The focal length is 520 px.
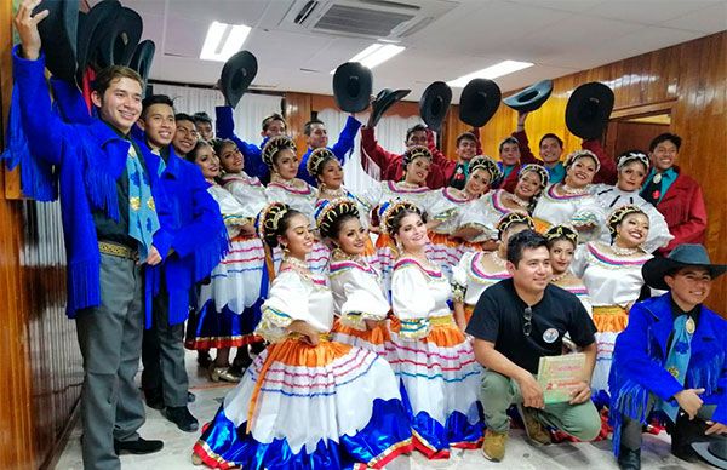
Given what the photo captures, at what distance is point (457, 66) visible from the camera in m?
6.43

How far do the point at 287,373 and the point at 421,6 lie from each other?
10.8ft

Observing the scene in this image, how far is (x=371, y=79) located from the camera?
4.39 m

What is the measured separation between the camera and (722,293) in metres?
4.71

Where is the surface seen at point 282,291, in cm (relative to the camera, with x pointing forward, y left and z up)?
(232, 36, -25)

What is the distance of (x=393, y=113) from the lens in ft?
30.8

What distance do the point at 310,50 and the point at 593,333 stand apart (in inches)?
177

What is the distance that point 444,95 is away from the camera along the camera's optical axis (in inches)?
184

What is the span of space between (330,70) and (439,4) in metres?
2.85

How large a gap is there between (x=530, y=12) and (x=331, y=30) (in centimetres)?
184

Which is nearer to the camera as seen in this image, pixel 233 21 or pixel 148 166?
pixel 148 166

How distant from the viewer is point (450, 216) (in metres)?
4.00

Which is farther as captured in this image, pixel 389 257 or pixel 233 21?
pixel 233 21

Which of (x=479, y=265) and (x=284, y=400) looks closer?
(x=284, y=400)

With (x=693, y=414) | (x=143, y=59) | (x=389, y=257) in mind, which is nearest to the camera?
(x=693, y=414)

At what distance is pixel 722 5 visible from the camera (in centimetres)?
413

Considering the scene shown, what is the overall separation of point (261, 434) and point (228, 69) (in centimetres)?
257

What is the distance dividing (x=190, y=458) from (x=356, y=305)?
3.54 feet

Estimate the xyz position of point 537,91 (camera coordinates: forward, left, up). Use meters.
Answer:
(4.88, -1.62, 1.34)

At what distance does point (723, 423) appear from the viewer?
233cm

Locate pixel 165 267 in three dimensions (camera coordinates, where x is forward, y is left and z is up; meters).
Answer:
(2.62, 0.99, -0.16)

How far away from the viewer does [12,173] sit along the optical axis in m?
1.88

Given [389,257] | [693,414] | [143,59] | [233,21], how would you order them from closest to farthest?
[693,414]
[143,59]
[389,257]
[233,21]
